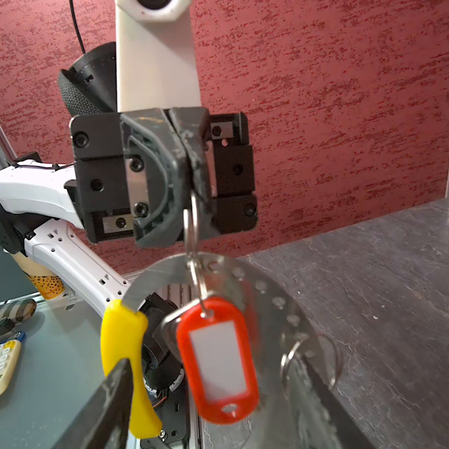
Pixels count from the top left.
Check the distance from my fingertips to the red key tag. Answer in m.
0.01 meters.
